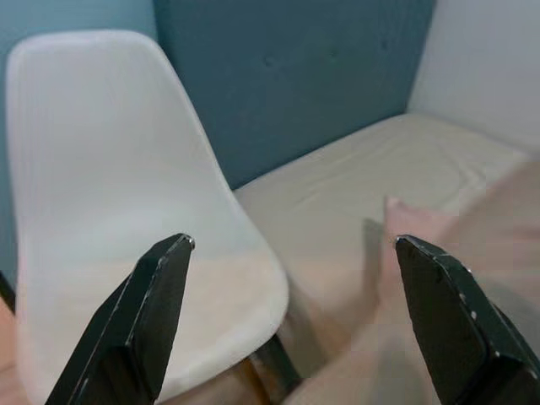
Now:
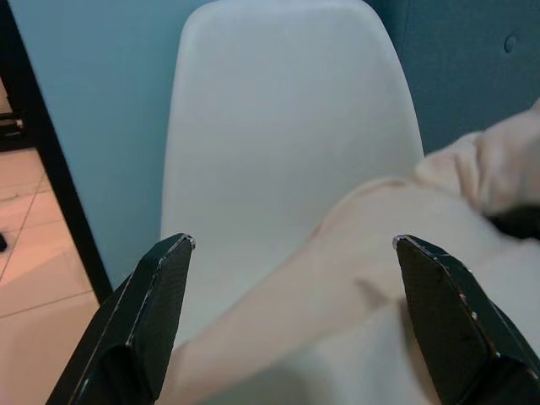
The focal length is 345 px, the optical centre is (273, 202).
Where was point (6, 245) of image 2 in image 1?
out of view
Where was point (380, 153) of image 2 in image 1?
[178, 139]
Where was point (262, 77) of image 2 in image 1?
[88, 92]
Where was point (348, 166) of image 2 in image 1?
[157, 148]
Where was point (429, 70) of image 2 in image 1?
[208, 83]
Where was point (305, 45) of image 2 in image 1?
[118, 69]
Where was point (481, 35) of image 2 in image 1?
[242, 60]
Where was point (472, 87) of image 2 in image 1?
[242, 91]
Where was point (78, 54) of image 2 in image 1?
out of view
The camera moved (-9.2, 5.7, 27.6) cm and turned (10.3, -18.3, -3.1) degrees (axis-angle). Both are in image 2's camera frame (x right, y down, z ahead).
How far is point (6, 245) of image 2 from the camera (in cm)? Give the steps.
Same point in image 1: out of view, so can't triangulate
Estimated depth ≈ 129.1 cm
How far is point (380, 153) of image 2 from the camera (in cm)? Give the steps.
Same point in image 1: (178, 139)
Lens distortion: small
With the camera's turn undone = (178, 139) rotated by (-10.3, 18.3, 3.1) degrees = (293, 201)
Disparity in x = 293 - 380 = -87 px
Pixels from centre = 293 - 273 = 20 px
Depth = (focal length · move right - pixels from centre · move ahead) / disparity = (345 · (-9.2) - 20 · 27.6) / (-87) = (-3174 - 552) / (-87) = -3726 / (-87) = 42.8 cm
